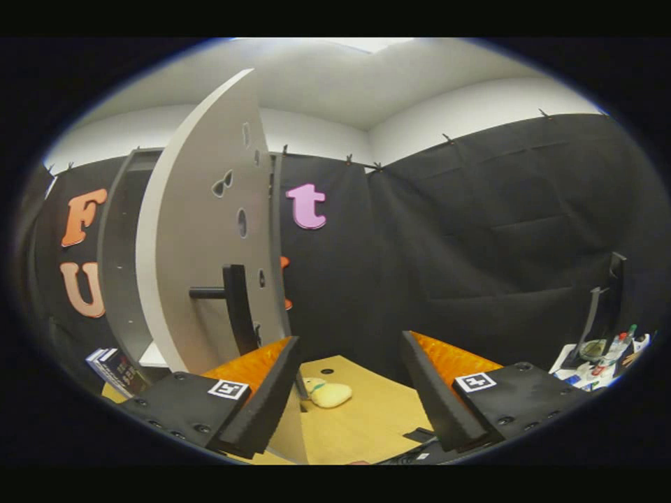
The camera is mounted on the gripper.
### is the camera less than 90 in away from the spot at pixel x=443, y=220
yes

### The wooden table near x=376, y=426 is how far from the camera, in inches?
19.8 in

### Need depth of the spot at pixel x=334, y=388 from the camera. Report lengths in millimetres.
728 mm

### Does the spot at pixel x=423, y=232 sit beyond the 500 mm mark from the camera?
yes

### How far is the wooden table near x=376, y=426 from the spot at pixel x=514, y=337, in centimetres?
68.8 cm

